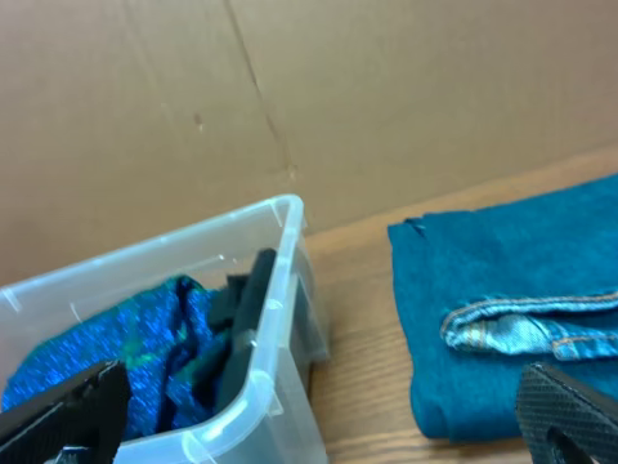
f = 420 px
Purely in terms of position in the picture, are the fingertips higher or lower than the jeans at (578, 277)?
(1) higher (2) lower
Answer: (2)
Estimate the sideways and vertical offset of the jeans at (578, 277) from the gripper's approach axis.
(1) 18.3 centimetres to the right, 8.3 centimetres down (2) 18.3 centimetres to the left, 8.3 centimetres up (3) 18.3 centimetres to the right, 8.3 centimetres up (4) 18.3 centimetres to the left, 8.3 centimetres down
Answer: (1)
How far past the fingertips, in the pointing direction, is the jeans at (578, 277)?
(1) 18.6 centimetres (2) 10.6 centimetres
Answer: (1)
